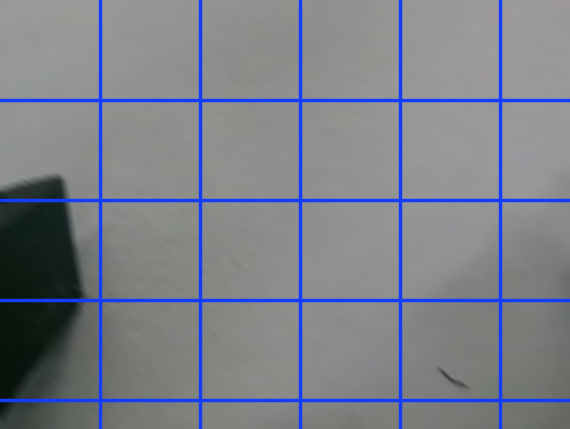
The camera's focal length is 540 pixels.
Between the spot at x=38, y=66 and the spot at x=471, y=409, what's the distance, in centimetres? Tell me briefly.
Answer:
Just about 11 cm.
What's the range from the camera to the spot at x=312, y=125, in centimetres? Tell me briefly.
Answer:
Around 11 cm.
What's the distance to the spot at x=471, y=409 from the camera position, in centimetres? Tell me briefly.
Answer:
9 cm.
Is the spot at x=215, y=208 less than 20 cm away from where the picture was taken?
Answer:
Yes.
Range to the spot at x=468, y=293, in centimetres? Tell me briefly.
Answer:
10 cm, roughly.
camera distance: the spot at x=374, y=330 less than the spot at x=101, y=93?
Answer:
Yes.
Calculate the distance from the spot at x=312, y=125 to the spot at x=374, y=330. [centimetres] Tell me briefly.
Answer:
Looks like 4 cm.
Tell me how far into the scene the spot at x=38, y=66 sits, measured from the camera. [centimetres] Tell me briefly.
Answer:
Depth: 12 cm.
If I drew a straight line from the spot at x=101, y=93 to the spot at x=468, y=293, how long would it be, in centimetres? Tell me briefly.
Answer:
Close to 8 cm.
